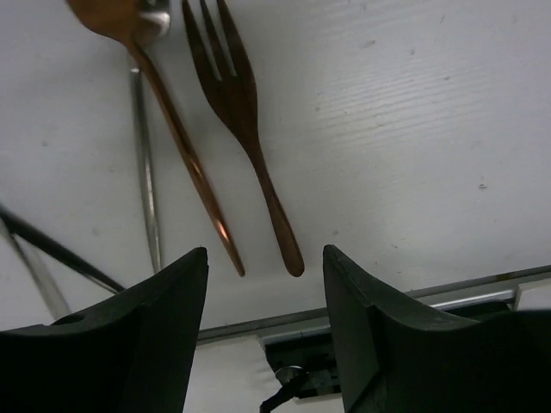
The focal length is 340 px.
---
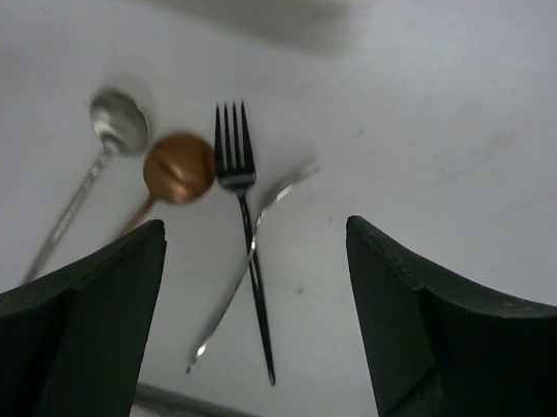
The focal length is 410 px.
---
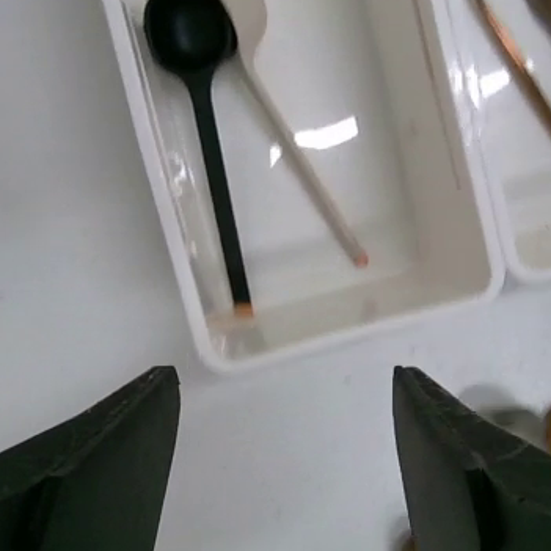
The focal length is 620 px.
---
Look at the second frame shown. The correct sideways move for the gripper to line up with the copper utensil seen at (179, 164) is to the left.
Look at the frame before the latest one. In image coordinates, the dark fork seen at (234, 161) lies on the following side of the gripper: left.
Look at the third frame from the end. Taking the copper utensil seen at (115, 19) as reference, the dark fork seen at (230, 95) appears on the right side in the photo.
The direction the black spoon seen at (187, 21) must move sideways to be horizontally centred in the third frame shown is right.
